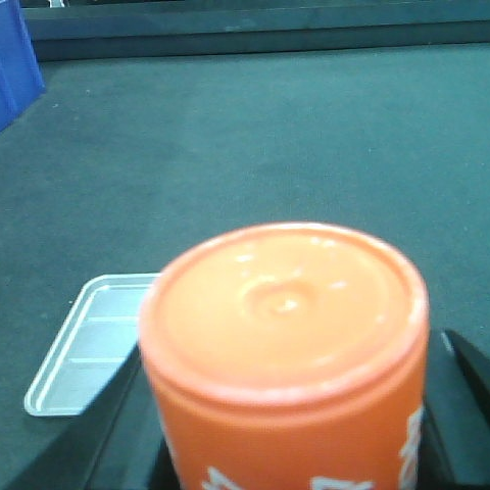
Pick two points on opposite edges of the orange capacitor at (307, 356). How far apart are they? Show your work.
Physical size ≈ 4.1 cm
Edges: (142, 356), (426, 356)
Apparent size = 426 - 142 = 284 px
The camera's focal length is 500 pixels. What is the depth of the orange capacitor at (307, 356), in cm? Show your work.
Depth = focal length · physical size / apparent size = 500 · 4.1 / 284 = 7.2 cm
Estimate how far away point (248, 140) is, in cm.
69.7
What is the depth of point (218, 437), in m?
0.067
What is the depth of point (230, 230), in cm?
52.5
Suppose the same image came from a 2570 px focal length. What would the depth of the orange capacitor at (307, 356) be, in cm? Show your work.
Depth = focal length · physical size / apparent size = 2570 · 4.1 / 284 = 37.1 cm
